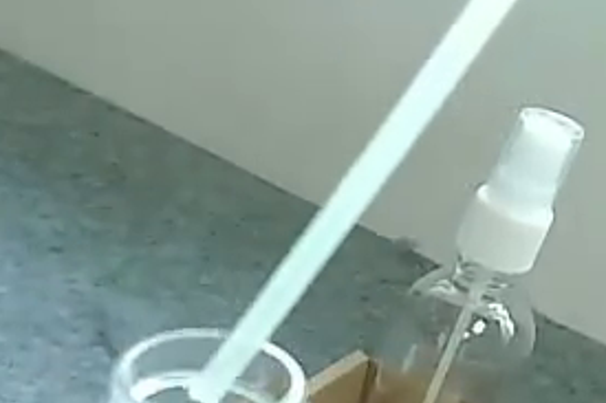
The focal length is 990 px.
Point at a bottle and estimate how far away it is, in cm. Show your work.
Position in the image: (472, 307)
Endpoints: (412, 289), (531, 344)
Size in the image = √((531 - 412)² + (344 - 289)²) = 131 px
Real size ≈ 3.8 cm
Depth = focal length · real size / size in the image = 990 · 3.8 / 131 = 28.7 cm
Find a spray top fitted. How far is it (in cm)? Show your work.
Position in the image: (505, 221)
Endpoints: (486, 268), (554, 112)
Size in the image = √((554 - 486)² + (268 - 112)²) = 170 px
Real size ≈ 4.4 cm
Depth = focal length · real size / size in the image = 990 · 4.4 / 170 = 25.6 cm
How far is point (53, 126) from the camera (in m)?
0.567
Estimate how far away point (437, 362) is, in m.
0.289
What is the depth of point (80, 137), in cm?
55.8
